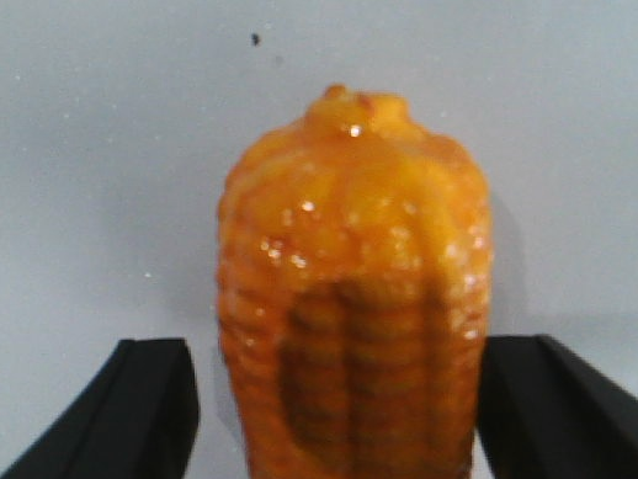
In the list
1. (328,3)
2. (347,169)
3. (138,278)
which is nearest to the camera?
(347,169)

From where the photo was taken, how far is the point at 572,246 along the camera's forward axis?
11.4 centimetres

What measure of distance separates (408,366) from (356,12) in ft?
0.20

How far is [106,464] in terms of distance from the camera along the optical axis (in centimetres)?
8.0

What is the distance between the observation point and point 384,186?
0.09 meters

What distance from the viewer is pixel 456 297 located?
0.09 meters

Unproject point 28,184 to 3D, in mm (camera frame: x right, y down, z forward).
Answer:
(-63, -12, 132)

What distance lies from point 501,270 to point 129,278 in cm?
7.9

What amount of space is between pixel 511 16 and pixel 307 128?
0.04 meters

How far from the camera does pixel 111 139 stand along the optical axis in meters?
0.12

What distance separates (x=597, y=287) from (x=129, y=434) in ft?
0.28

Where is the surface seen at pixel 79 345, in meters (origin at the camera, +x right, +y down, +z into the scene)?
(-0.056, 0.025, 0.144)

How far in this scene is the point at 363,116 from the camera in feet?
0.30

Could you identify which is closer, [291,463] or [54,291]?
[291,463]

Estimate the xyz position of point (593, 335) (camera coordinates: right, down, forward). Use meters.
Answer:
(0.053, 0.019, 0.119)

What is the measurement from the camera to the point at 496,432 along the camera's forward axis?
0.10m

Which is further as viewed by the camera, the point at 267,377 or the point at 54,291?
the point at 54,291

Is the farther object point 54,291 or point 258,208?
point 54,291

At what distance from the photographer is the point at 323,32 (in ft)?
0.36

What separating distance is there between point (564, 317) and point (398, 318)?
49mm

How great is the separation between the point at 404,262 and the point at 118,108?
71mm

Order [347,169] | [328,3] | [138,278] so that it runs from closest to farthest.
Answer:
1. [347,169]
2. [328,3]
3. [138,278]

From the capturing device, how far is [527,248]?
11.5 cm
